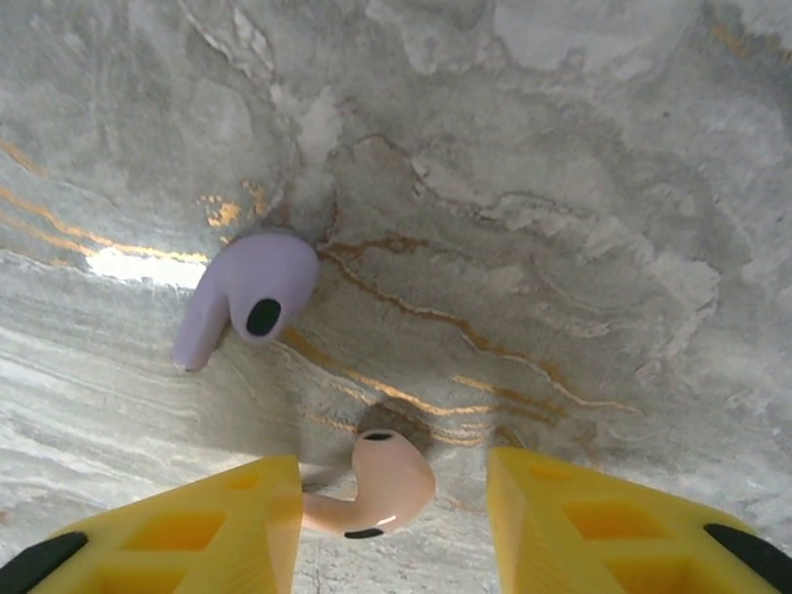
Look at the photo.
right or left: where does the lilac earbud @ (258, 285) have to go to get to the pinkish earbud @ (396, 480)? Right
in the photo, does the pinkish earbud @ (396, 480) have to go down or up to get to the lilac earbud @ (258, 285)? Up
